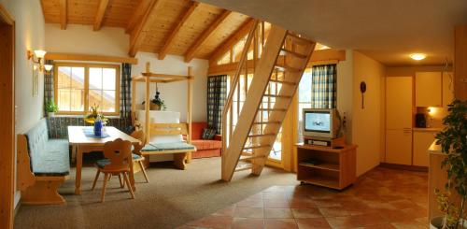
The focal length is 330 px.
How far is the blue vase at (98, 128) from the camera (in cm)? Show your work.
Edges: (99, 119), (97, 136)
True span ~ 26.2 cm
Span in pixels = sqrt((99 - 97)**2 + (136 - 119)**2) = 17 px
Distance from the camera = focal length * true span / span in pixels = 330 * 26.2 / 17 = 508.6 cm
